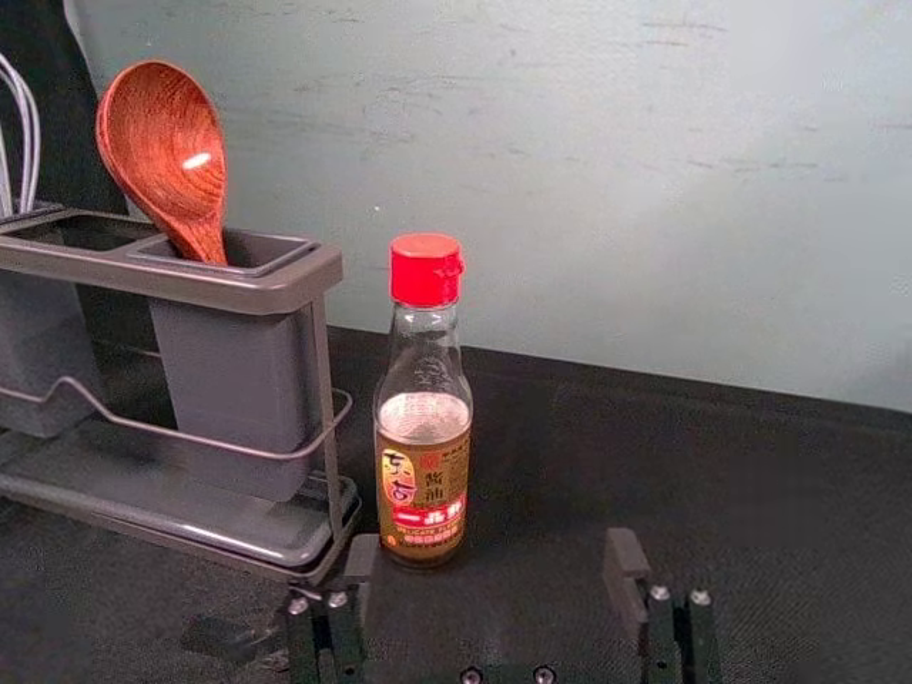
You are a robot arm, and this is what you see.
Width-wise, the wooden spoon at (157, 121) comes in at 5.3 cm.
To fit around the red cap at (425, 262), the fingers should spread 3.0 cm.
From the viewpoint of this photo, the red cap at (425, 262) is 22.7 cm away.
